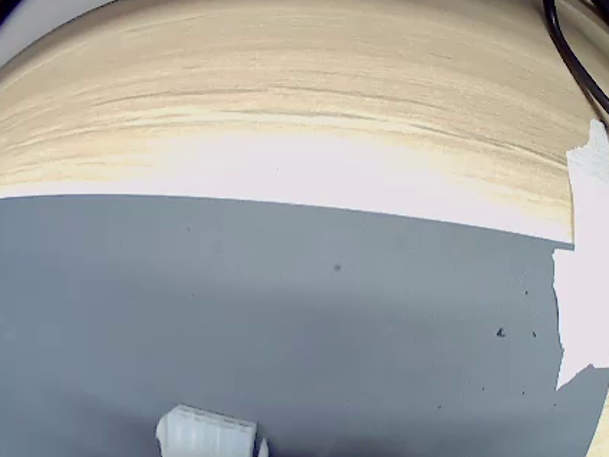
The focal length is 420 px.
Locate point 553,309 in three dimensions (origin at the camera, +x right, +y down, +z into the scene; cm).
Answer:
(7.4, 2.2, 9.7)

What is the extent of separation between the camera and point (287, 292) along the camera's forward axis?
10.2 cm

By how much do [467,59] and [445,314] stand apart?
0.082 m

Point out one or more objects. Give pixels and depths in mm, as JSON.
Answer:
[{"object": "white terminal", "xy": [211, 451], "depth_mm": 86}]

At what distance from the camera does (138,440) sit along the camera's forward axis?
9.7 centimetres

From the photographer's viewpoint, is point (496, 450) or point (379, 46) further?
point (379, 46)

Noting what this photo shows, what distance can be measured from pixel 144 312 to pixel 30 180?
0.253 ft

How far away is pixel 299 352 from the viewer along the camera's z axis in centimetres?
9.9

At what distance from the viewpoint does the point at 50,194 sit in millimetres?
111

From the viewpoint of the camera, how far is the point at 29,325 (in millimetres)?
104

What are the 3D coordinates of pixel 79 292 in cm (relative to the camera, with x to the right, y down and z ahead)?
(-7.0, 1.8, 10.5)

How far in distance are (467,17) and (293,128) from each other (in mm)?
83

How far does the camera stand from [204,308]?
102mm

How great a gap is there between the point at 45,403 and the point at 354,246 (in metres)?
0.124

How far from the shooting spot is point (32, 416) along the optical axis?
0.099 m

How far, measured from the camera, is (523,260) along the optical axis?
0.100 metres
